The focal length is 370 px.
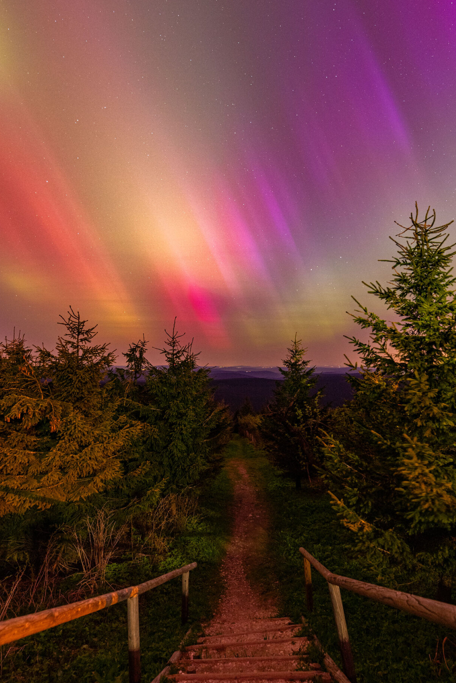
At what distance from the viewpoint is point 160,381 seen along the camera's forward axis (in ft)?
50.3

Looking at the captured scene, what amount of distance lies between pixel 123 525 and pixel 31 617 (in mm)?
9498

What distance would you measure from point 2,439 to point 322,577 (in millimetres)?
8798

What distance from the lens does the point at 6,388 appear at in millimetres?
9910

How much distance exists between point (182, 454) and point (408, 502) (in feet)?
33.4

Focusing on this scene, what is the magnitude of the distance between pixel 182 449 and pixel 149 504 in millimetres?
2648

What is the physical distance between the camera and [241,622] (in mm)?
8340

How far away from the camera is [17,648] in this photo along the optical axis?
6424 mm

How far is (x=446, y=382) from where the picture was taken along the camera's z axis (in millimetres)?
5911

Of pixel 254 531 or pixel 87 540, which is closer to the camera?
pixel 87 540

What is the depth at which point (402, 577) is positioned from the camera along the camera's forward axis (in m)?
8.08

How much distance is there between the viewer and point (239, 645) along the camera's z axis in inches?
247

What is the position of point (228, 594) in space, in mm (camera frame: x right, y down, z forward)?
(64, 6698, 10120)

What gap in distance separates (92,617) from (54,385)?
5458 millimetres

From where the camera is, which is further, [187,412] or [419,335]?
[187,412]

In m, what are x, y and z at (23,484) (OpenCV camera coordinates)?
(-4.71, 3.35, 9.24)

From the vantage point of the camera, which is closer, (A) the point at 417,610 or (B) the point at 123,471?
(A) the point at 417,610

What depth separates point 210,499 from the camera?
19.4 m

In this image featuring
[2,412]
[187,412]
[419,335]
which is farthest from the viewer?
[187,412]

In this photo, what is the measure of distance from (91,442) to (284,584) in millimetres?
6446

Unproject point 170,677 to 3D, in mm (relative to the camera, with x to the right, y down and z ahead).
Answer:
(-735, 4520, 5271)

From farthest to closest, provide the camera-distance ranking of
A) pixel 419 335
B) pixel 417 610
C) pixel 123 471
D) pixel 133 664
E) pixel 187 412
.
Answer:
1. pixel 187 412
2. pixel 123 471
3. pixel 419 335
4. pixel 133 664
5. pixel 417 610

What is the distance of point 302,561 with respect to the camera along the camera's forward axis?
1165 centimetres
